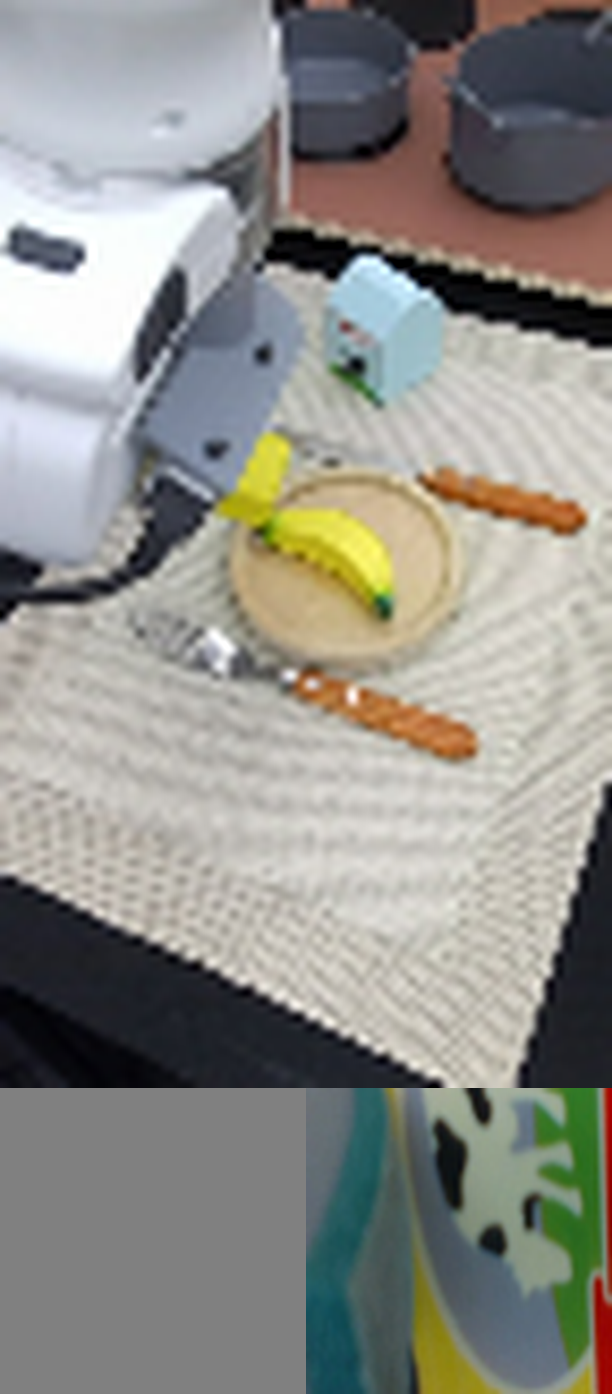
<question>How far does the flat yellow box at pixel x=531, y=1208 sit from pixel x=434, y=1181? Use centimeters. Digits only.</question>
<answer>1.4</answer>
<question>please estimate depth for pixel x=465, y=1343
Use centimeters. Digits only.</question>
<answer>8.2</answer>
<question>What is the distance between the camera and the flat yellow box at pixel x=531, y=1208? Use centimeters. Digits only.</question>
<answer>7.5</answer>
<question>pixel x=434, y=1181 further than 11 cm from cam
Write 1 for yes and 0 for no.</question>
<answer>0</answer>
<question>Would you say pixel x=544, y=1291 lies more than 5 cm from where the camera is? Write 1 for yes and 0 for no.</question>
<answer>1</answer>
<question>Using depth, how far is pixel x=518, y=1365 from pixel x=465, y=1221? Use centimeters. Digits only.</question>
<answer>1.9</answer>
<question>Give me the range from the camera to pixel x=465, y=1221. Use centimeters. Digits only.</question>
<answer>7.6</answer>
